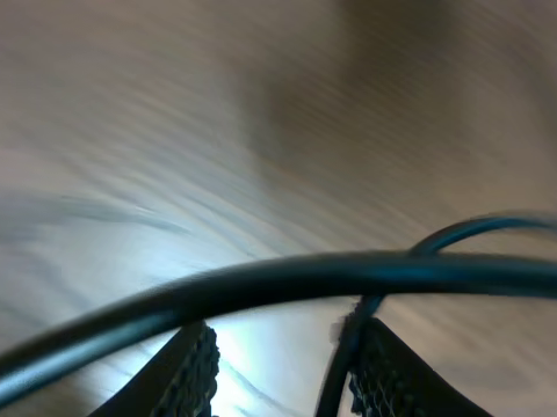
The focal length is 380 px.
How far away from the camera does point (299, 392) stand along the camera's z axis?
0.691 feet

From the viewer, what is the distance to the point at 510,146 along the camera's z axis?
0.652ft

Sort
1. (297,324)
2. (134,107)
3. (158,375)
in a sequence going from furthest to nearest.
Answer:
(297,324)
(134,107)
(158,375)

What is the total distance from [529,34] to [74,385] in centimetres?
30.3

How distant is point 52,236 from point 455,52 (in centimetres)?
22.5

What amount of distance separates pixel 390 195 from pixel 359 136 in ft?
0.116

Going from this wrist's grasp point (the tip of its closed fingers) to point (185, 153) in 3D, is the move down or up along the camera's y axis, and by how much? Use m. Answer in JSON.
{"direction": "up", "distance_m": 0.061}

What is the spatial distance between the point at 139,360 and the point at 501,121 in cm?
23.2

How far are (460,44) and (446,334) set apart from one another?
15.7cm

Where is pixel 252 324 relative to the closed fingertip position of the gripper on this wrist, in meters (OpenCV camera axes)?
(-0.015, 0.029, 0.108)

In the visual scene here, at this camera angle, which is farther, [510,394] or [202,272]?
[510,394]

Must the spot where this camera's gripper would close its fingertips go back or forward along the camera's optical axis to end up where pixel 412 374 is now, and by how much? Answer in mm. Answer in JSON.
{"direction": "back", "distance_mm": 29}

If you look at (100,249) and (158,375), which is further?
(100,249)

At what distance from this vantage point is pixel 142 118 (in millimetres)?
186

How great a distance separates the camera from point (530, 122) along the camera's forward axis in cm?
19.8

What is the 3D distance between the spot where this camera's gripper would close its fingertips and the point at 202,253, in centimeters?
10.9

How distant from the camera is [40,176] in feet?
0.612

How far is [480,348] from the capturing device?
0.214 metres

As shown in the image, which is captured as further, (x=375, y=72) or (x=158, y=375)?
(x=375, y=72)

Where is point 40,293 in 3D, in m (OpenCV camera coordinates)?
(-0.122, 0.044, 0.194)

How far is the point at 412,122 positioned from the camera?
7.63 inches

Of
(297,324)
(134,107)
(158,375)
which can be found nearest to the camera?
(158,375)

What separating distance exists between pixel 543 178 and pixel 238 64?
6.89 inches

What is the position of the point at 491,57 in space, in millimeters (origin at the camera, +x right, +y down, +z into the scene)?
(111, -79, 192)

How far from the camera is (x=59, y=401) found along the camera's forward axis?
0.202 meters

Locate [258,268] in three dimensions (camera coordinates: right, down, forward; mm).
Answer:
(-11, 31, 199)

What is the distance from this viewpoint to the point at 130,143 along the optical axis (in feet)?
0.613
